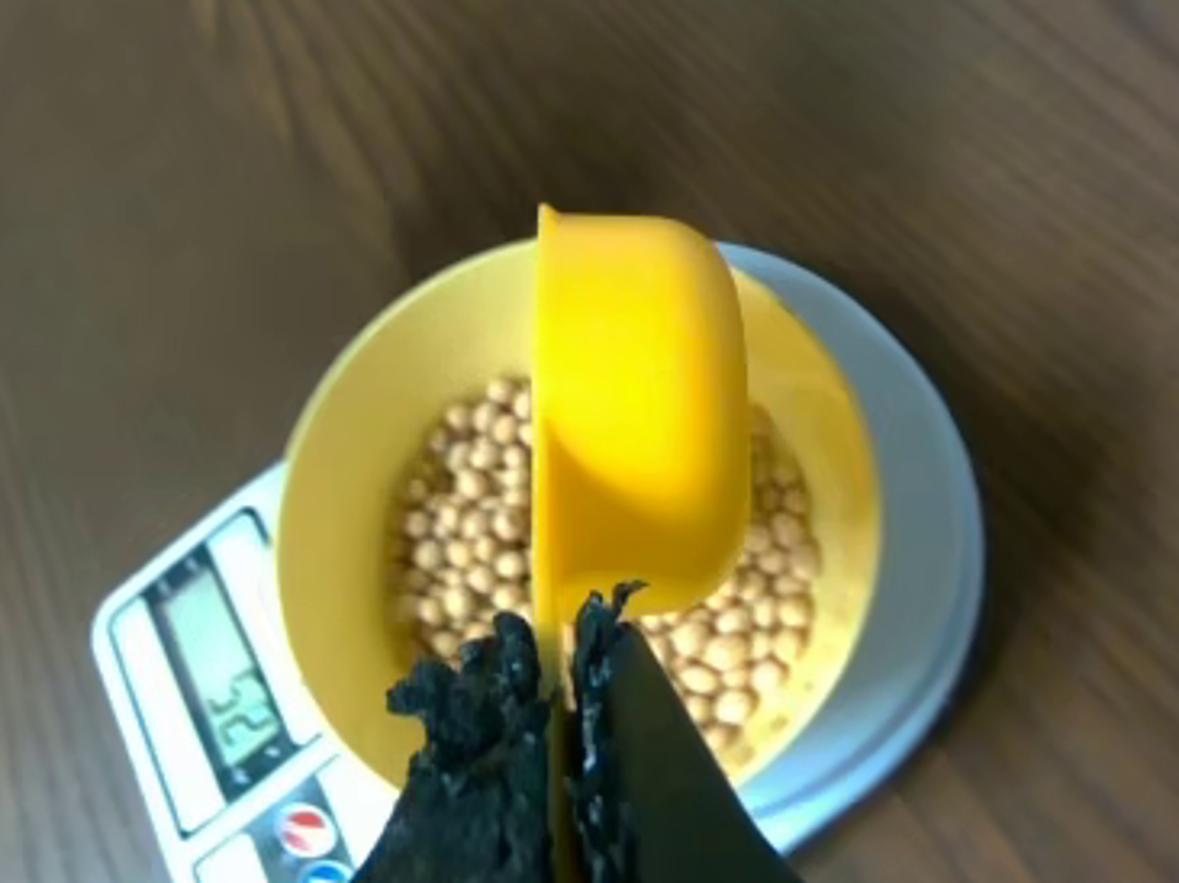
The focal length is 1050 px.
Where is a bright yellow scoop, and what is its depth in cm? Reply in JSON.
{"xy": [642, 491], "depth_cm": 13.6}
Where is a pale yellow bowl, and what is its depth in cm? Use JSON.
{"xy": [449, 336], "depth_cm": 25.0}
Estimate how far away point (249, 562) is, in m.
0.28
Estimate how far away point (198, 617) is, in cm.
28.3
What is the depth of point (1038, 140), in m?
0.30
